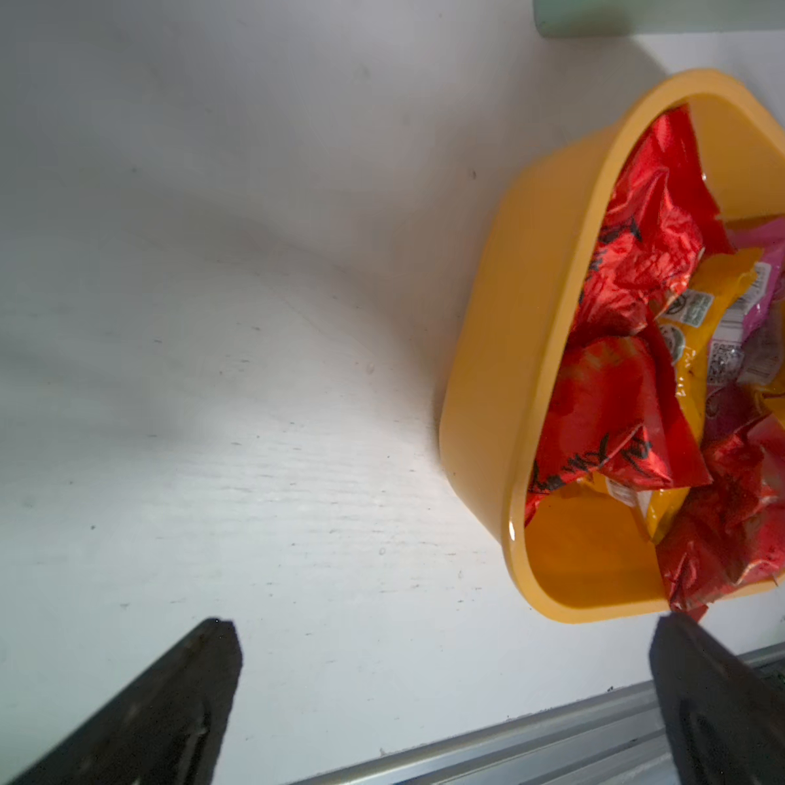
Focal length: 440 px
- how far is the red sachet at (x=746, y=519) in front of gripper along the direction its pointing
- around 2.3 in
- Left or right: where is the red sachet at (x=746, y=519) relative to the jaws?
- right
